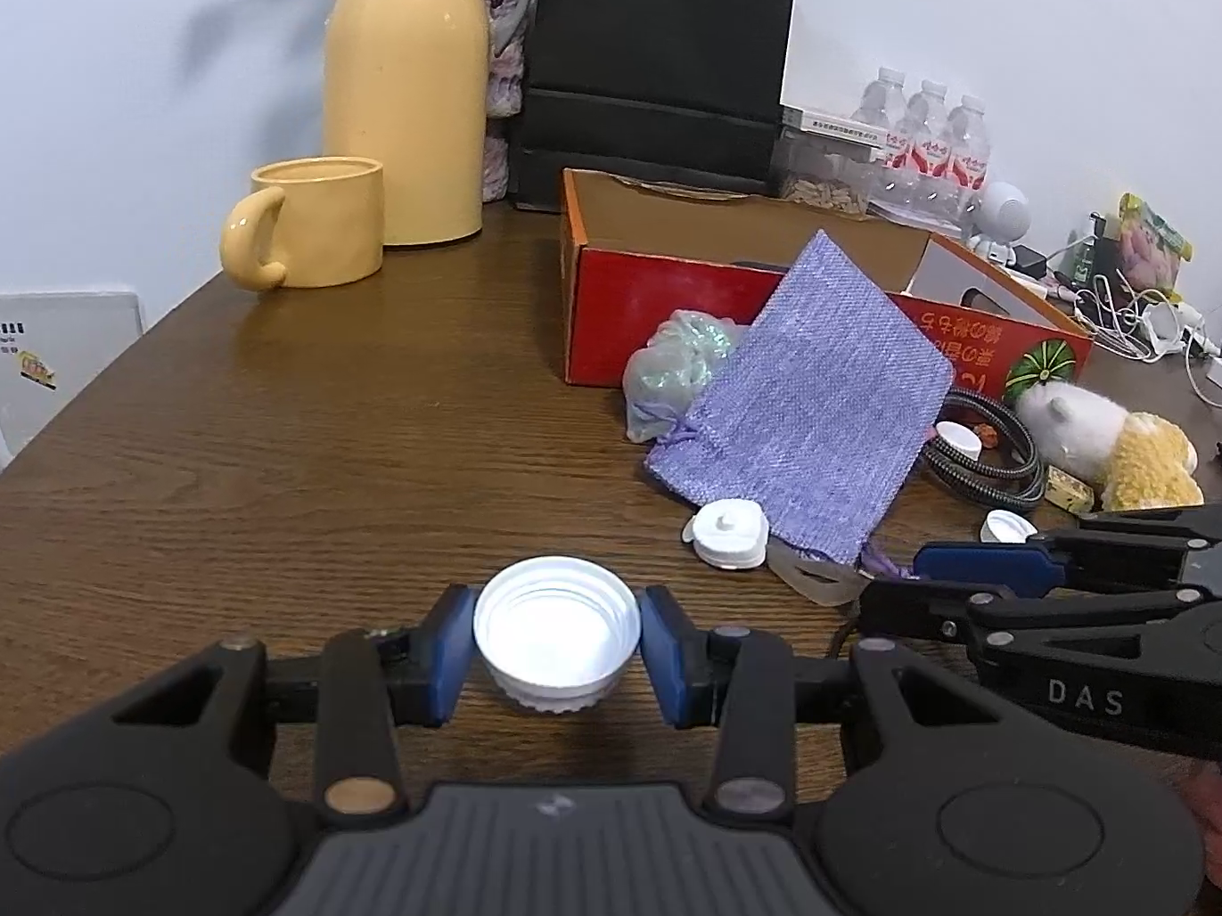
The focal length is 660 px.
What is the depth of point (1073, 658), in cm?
10.5
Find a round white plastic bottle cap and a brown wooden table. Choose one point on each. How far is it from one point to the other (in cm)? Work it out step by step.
Round white plastic bottle cap: at (557, 636), depth ≈ 14.7 cm
Brown wooden table: at (272, 445), depth ≈ 26.5 cm
Offset in the image plane ≈ 12.9 cm
Depth offset = 26.5 − 14.7 = 11.8 cm
Total distance = √(offset in the image plane² + depth offset²) = √(12.9² + 11.8²) = 17.5 cm
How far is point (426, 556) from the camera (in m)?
0.220
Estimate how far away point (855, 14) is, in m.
0.605
